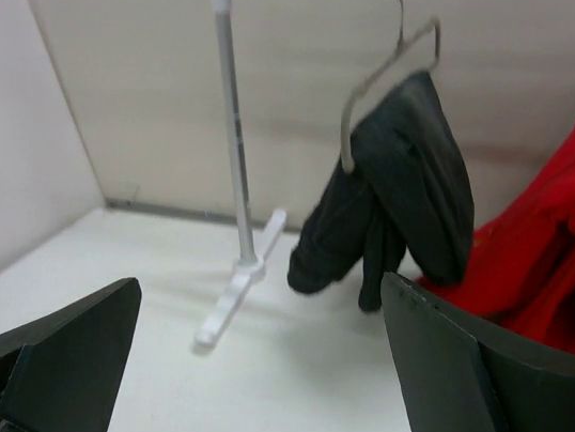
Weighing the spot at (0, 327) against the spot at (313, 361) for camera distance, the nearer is the spot at (313, 361).
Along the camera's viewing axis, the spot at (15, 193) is 867 mm out.
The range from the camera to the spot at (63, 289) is 762 mm.
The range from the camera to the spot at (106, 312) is 117 mm.
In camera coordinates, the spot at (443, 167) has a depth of 450 mm.
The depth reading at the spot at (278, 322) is 637 mm.
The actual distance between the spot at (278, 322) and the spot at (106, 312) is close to 538 mm.
